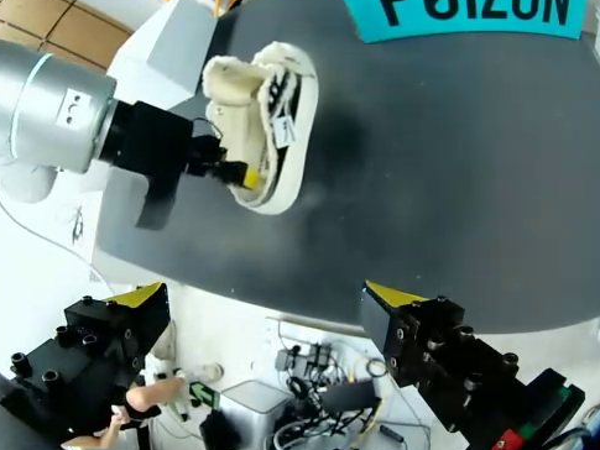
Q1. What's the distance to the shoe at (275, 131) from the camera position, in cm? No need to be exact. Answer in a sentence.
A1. The range from the camera to the shoe at (275, 131) is 29 centimetres.

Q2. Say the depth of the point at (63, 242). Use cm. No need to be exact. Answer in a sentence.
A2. From where the picture was taken, the point at (63, 242) is about 105 centimetres away.

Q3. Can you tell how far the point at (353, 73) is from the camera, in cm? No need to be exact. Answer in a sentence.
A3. The range from the camera to the point at (353, 73) is 31 centimetres.

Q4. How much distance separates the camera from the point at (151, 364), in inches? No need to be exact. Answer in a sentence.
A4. The point at (151, 364) has a depth from the camera of 58 inches.

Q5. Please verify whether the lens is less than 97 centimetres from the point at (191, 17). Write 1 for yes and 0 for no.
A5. 1

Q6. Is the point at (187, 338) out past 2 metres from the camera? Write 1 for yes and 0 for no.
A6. 0

